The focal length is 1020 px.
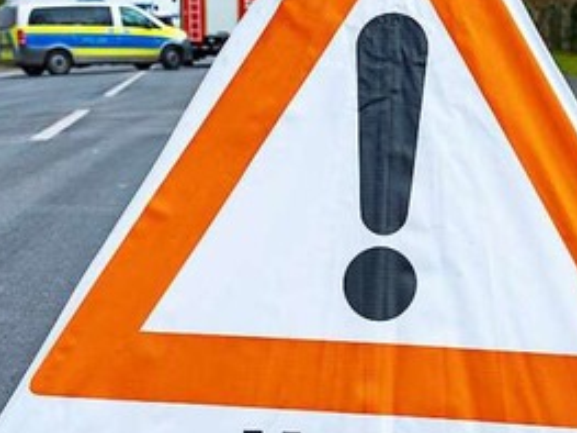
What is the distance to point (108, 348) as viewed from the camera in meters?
1.94

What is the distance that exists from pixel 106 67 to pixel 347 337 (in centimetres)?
3817

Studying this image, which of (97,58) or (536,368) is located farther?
(97,58)

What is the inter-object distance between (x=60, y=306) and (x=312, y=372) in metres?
3.07

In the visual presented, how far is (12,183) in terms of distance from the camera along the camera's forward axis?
864cm

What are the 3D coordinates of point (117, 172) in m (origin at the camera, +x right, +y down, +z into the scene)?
(-1.48, -0.38, 9.07)

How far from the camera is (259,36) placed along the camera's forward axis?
1971 mm

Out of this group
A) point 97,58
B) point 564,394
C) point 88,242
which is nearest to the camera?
point 564,394

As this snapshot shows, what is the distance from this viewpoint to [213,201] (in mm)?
1963

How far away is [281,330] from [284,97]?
0.45 m

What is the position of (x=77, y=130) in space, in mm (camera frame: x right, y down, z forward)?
(-2567, -1052, 12866)

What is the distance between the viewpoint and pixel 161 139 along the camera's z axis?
11516mm

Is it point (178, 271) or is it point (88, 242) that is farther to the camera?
point (88, 242)

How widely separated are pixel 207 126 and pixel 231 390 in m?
0.50

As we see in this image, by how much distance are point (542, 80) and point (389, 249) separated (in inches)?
17.0

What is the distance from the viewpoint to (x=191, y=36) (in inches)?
1743

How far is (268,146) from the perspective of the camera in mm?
1966

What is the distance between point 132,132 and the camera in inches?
488

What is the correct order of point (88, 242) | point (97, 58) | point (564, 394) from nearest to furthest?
1. point (564, 394)
2. point (88, 242)
3. point (97, 58)

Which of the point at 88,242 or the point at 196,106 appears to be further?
the point at 88,242

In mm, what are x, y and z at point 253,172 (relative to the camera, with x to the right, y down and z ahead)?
(-65, -84, 1964)

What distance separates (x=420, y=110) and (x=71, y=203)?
5.89 metres

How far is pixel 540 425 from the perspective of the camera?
5.98 ft
